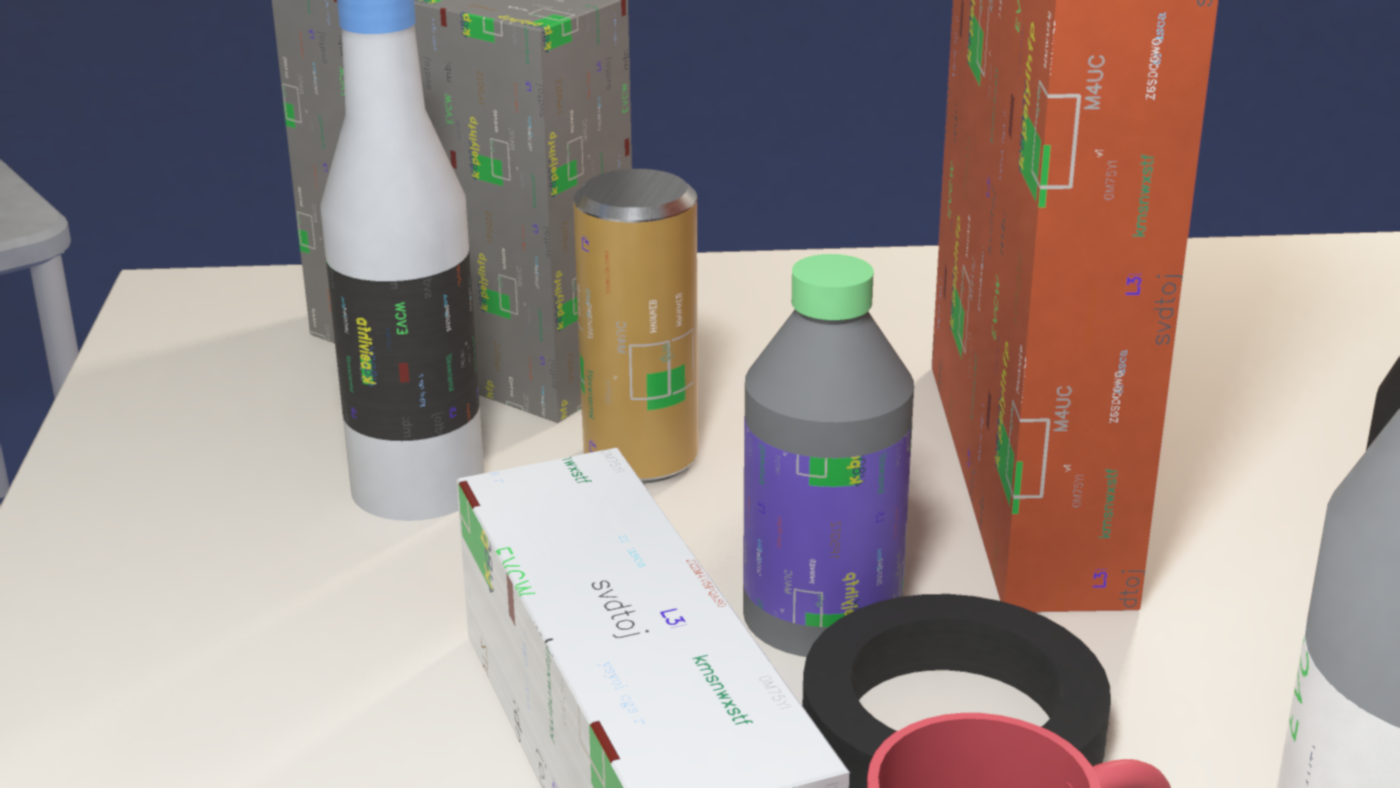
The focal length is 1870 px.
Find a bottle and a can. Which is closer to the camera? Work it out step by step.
Bottle: pixel (824, 460), depth: about 68.5 cm
Can: pixel (638, 319), depth: about 80.2 cm
Depths: 68.5 < 80.2
Closer to the camera: bottle
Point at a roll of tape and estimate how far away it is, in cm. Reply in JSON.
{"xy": [957, 646], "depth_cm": 71.3}
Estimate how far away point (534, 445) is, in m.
0.876
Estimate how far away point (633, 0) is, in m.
3.922
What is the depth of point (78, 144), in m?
3.172
